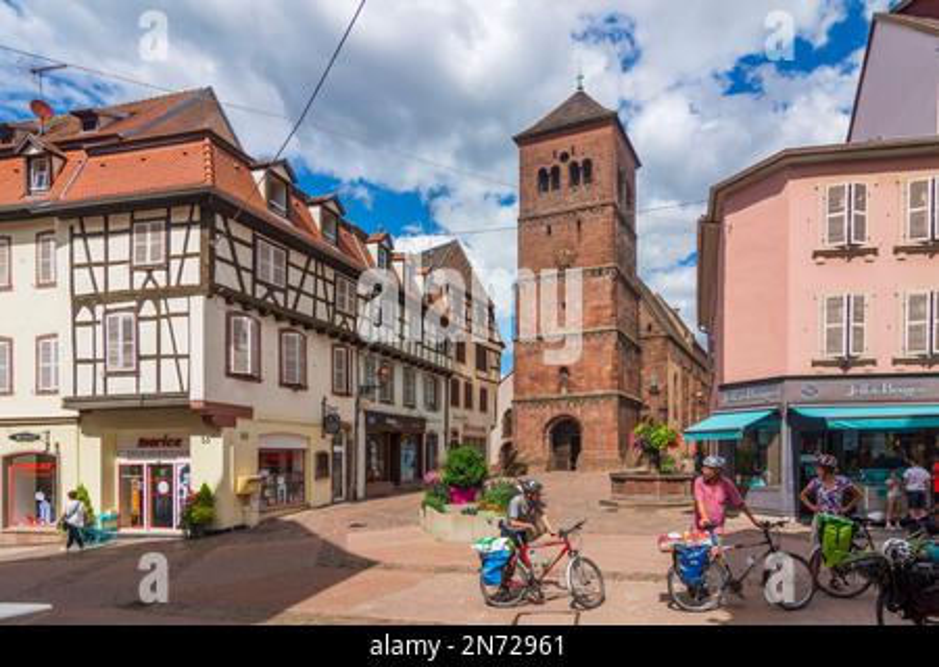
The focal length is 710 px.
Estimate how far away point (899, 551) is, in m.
6.547
